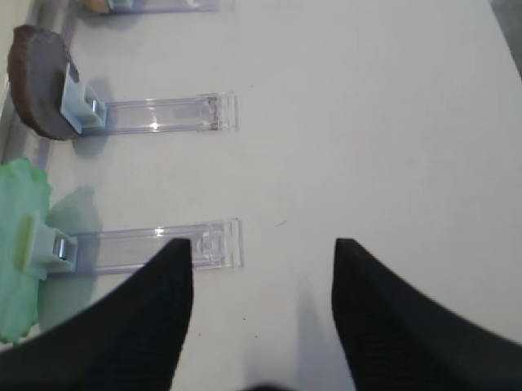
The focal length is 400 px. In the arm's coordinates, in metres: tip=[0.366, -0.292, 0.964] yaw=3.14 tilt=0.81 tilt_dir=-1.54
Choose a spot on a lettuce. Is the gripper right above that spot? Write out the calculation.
Lettuce: at (18, 245)
Going straight down, the gripper lands at: (270, 322)
Offset right in the image ≈ -0.163 m
Offset up in the image ≈ 0.044 m
Image right, in the arm's axes = (cos(yaw), sin(yaw)) = (cos(3.14), sin(3.14)) = (-1.000, 0.002)
Image up, in the arm's axes = (-sin(yaw), cos(yaw)) = (-0.002, -1.000)
Move = offset right × image right + offset up × image up = -0.163 × (-1.000, 0.002) + 0.044 × (-0.002, -1.000) = (0.163, -0.044) m
Target = tip + move = (0.366, -0.292) + (0.163, -0.044) = (0.529, -0.336) m
Length of the move = √(0.163² + (-0.044)²) = 0.169 m
Lined up (within 0.02 m)? 0.169 ≥ 0.02, so no
